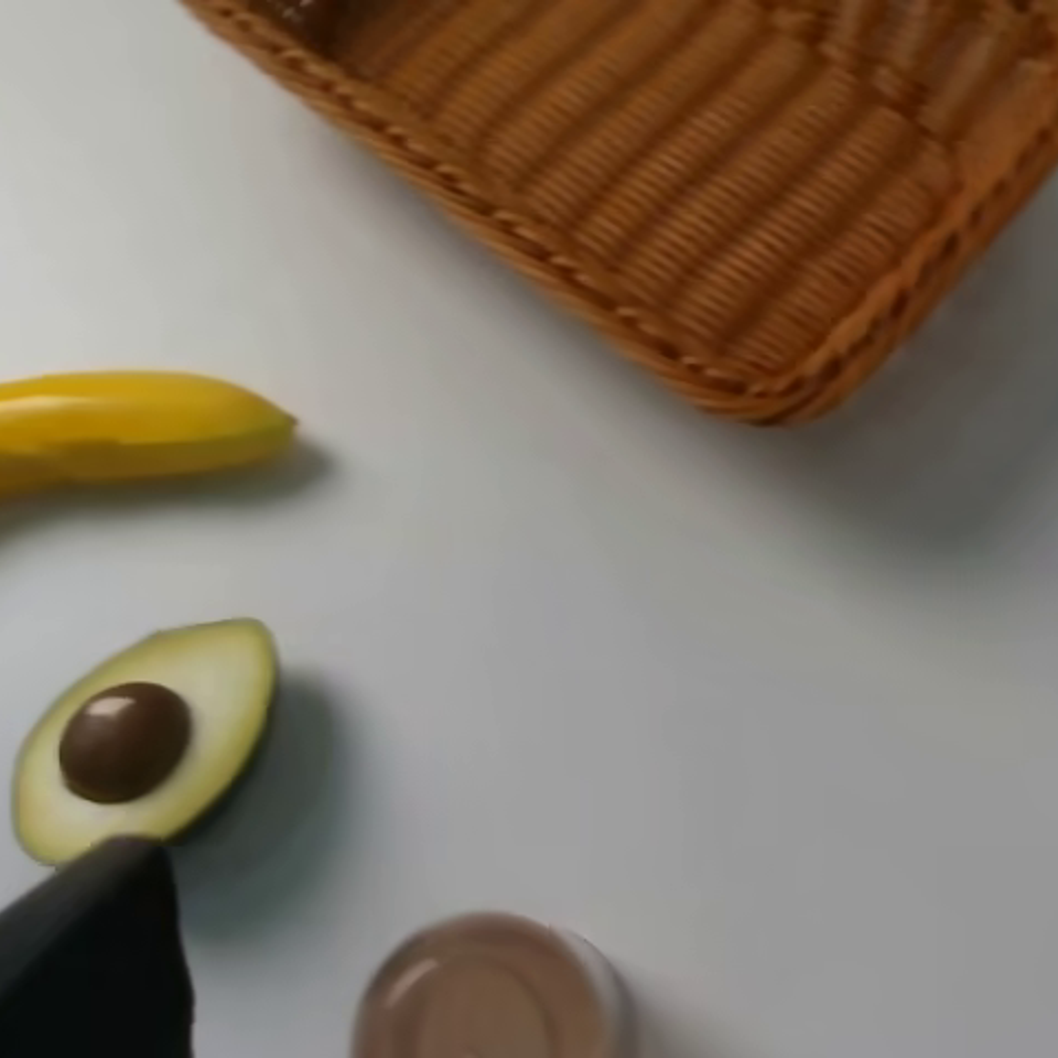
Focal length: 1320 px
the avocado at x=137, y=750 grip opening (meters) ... 0.076
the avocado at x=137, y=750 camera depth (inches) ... 15.2
